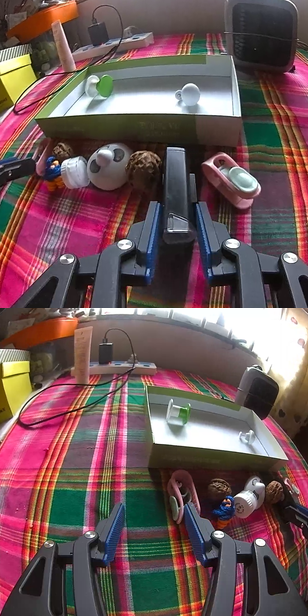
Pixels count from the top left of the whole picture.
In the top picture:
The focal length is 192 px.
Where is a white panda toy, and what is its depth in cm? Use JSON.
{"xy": [108, 165], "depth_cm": 15.2}
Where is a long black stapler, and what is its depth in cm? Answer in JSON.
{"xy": [177, 181], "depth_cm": 12.3}
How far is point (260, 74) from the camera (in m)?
0.26
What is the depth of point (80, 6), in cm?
47.9
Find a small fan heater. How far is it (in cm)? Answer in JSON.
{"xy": [263, 34], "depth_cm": 22.0}
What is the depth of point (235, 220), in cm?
12.8
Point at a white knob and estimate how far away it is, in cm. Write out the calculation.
Pixel: (190, 93)
Edge pixels: (182, 87), (196, 105)
Apparent size = √((196 - 182)² + (105 - 87)²) = 23 px
Actual size ≈ 2.6 cm
Distance from the camera = focal length × actual size / apparent size = 192 × 2.6 / 23 = 21.7 cm
